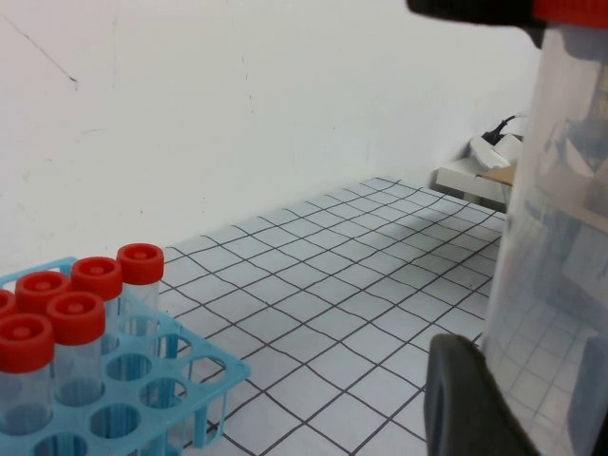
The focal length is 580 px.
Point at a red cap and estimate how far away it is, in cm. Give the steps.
Location: (142, 260)
Opposite edges: (121, 264), (162, 264)
Size in pixels = 162 - 121 = 41 px
True size ≈ 2.6 cm
Distance from the camera = focal length * true size / size in pixels = 580 * 2.6 / 41 = 36.8 cm
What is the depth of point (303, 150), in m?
0.753
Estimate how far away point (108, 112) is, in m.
0.503
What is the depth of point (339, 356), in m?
0.500
